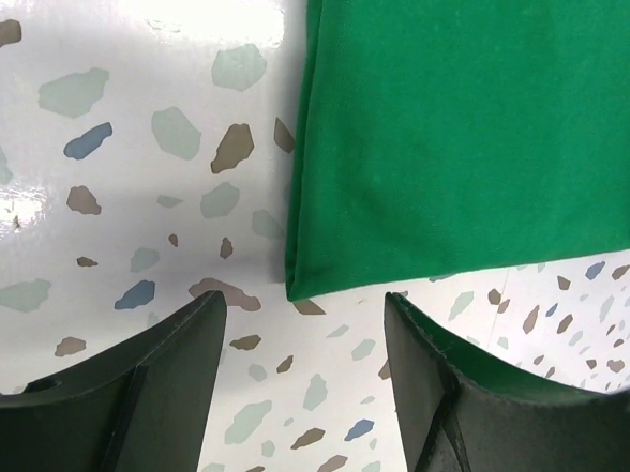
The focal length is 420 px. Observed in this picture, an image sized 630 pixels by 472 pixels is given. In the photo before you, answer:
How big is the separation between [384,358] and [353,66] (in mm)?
148

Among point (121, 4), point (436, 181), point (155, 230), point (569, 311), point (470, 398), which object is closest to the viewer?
point (470, 398)

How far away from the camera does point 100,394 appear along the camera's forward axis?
67mm

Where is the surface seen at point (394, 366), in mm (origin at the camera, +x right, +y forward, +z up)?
(25, 128, -40)

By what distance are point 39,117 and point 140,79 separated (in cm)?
3.1

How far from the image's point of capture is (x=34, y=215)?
0.439ft

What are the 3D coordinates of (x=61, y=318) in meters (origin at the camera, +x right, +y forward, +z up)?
(-0.089, 0.149, -0.029)

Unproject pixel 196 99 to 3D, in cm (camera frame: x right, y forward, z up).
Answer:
(-4.0, 14.0, 4.6)

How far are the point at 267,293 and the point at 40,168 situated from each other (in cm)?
9.3

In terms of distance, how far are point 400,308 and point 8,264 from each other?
0.411 feet

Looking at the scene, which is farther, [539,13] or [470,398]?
[539,13]

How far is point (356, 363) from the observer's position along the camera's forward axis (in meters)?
0.215

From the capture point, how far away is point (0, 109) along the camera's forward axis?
121mm

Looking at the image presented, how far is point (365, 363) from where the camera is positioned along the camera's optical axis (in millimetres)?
218

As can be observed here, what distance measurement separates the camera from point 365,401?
22.9 centimetres

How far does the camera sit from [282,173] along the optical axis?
162mm

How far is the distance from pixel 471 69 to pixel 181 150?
0.117 m

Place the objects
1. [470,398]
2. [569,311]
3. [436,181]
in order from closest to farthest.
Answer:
[470,398]
[436,181]
[569,311]

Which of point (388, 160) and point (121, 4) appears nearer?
point (121, 4)

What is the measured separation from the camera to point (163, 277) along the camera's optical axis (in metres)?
0.158

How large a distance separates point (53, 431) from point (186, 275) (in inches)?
4.27

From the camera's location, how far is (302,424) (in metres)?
0.216

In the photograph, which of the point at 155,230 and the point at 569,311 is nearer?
the point at 155,230
